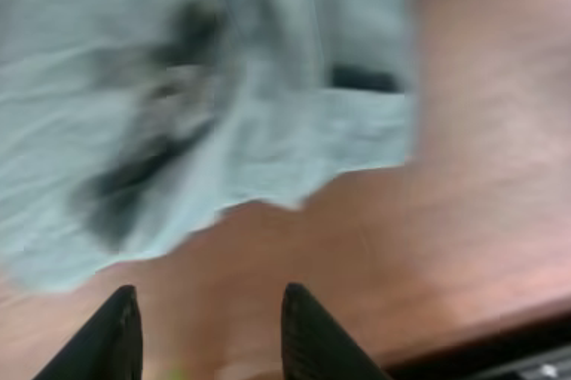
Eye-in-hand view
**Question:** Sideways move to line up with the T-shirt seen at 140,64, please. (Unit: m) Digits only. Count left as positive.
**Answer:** +0.030

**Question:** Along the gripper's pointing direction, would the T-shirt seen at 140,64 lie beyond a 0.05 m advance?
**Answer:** yes

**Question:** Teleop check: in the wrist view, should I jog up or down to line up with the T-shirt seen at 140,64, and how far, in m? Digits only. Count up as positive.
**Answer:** +0.013

